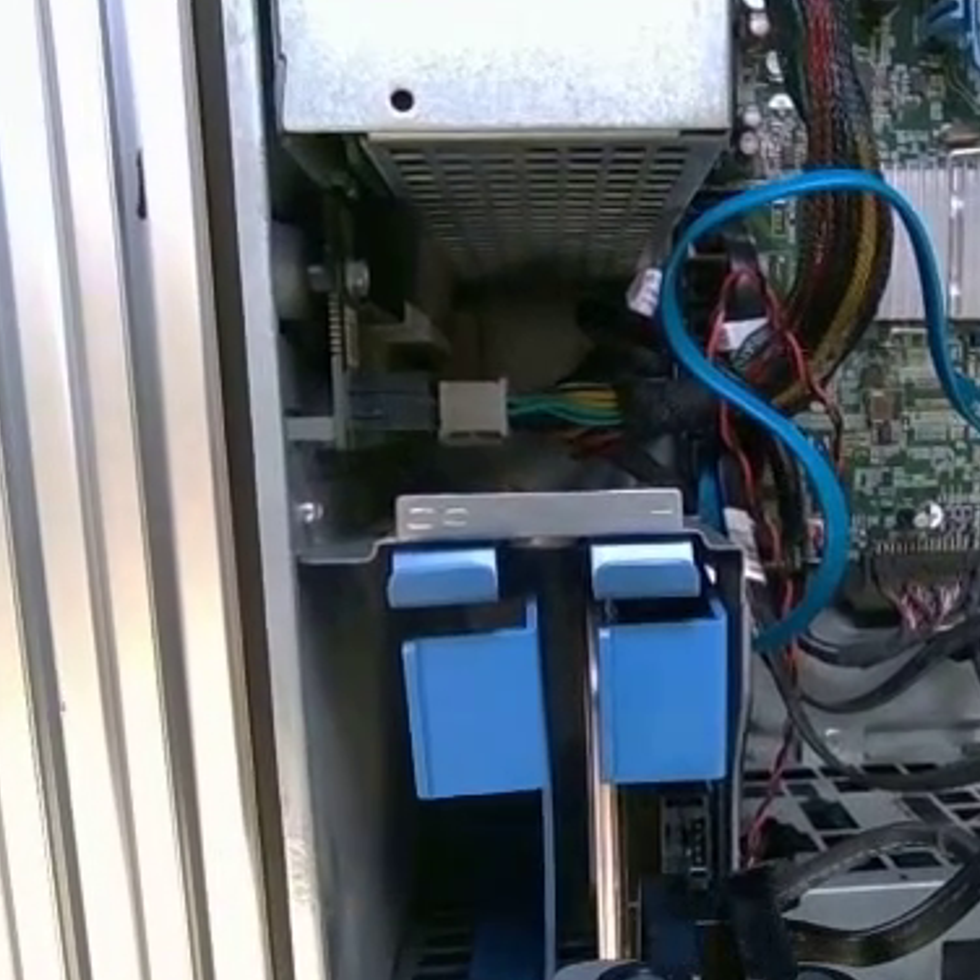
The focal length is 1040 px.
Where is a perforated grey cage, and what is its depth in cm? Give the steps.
Pixel: (535, 102)
Edge pixels: (280, 118), (728, 118)
Size in the image = 728 - 280 = 448 px
Real size: about 6.1 cm
Distance = focal length * real size / size in the image = 1040 * 6.1 / 448 = 14.2 cm
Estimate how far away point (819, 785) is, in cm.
29.4
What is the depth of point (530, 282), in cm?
27.2
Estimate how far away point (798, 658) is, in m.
0.31
